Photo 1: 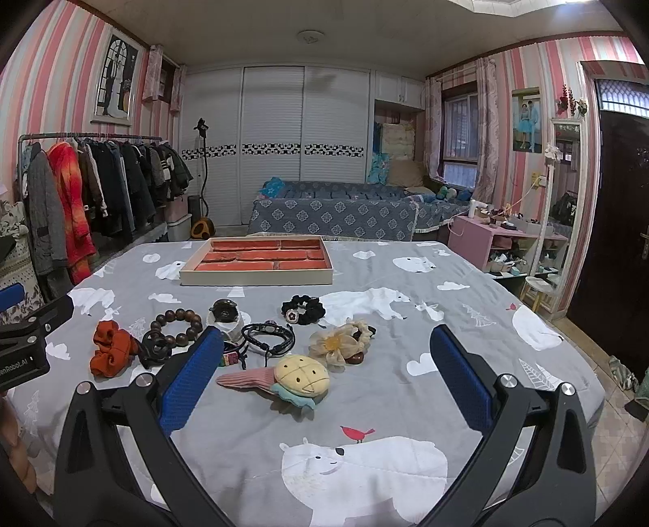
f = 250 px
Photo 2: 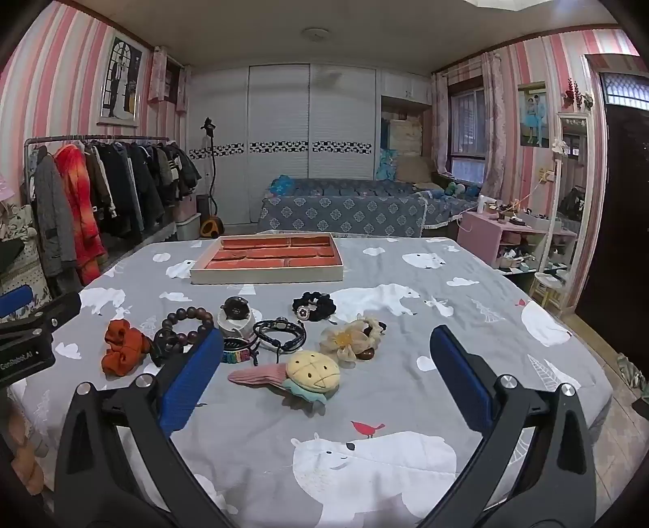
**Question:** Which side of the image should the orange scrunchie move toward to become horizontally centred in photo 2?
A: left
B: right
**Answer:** B

